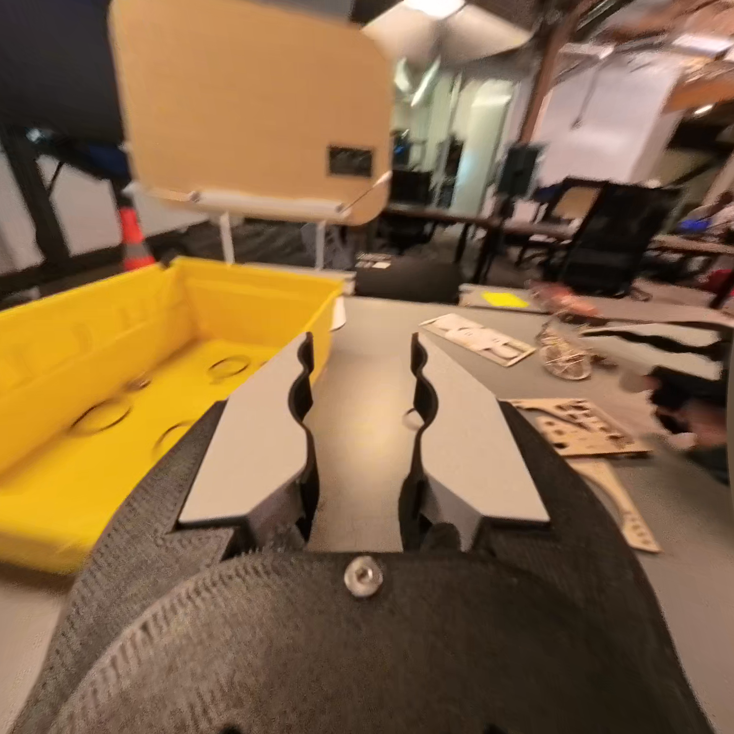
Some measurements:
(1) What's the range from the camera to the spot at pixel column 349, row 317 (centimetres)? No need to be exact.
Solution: Approximately 54 centimetres.
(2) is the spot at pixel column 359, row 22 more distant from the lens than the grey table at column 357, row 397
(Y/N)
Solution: Y.
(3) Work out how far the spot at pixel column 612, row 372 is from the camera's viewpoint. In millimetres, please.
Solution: Approximately 456 millimetres.
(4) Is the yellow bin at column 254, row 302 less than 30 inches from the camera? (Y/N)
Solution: Y.
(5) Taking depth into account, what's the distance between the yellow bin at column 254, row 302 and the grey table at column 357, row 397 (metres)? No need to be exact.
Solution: Approximately 0.17 metres.
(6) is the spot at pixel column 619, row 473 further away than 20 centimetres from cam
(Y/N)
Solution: Y.
